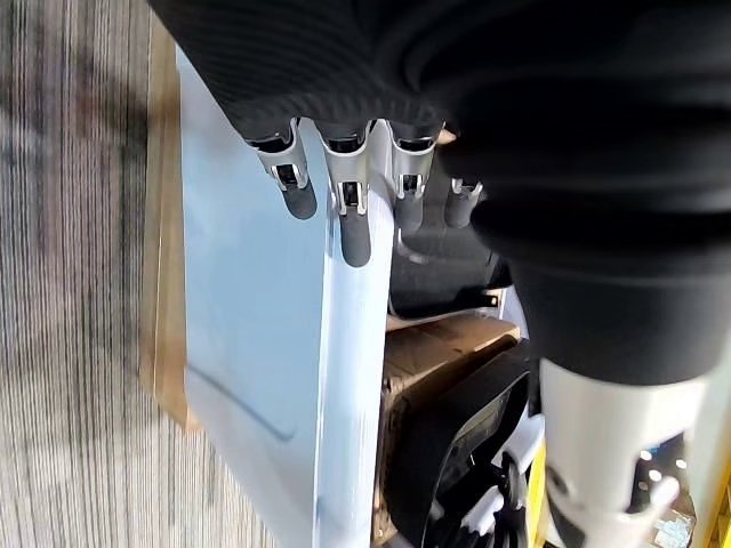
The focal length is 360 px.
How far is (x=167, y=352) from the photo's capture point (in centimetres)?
45.0

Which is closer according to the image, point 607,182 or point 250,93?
point 607,182

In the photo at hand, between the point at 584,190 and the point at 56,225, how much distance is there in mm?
626

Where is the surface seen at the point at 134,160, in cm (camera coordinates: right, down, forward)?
(-34.7, -19.5, 52.1)

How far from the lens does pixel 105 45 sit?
47.6 centimetres

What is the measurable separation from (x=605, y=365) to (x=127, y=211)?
0.627m

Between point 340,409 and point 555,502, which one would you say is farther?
point 340,409

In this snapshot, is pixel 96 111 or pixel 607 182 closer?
pixel 607 182

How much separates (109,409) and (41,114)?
0.418 meters

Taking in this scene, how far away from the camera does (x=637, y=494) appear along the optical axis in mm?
73

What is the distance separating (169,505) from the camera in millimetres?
643

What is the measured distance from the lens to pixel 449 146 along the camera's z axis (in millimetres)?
65

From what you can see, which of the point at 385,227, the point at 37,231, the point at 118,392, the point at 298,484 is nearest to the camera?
the point at 385,227

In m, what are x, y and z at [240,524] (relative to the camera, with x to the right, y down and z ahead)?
(-0.279, 0.484, 0.756)

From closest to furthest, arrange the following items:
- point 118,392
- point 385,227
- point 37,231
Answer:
point 385,227 → point 37,231 → point 118,392

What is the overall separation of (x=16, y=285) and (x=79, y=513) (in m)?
0.358

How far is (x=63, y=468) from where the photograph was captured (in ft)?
1.723

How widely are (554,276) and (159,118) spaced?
567 mm

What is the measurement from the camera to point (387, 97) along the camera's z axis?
68mm

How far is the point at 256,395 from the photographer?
0.797 ft

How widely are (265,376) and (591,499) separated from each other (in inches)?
7.56

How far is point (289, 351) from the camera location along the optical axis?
200 mm

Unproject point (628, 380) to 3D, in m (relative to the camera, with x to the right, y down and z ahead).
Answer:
(0.043, 0.015, 0.061)
